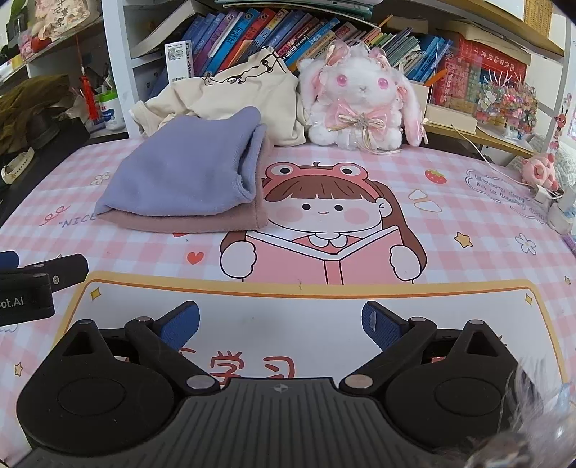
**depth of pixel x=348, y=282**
~228 mm.

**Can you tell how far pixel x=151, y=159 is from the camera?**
~299 mm.

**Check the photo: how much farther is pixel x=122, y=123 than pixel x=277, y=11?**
~154 mm.

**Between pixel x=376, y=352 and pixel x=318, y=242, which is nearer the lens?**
Pixel x=376, y=352.

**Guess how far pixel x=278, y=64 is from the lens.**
~409 mm.

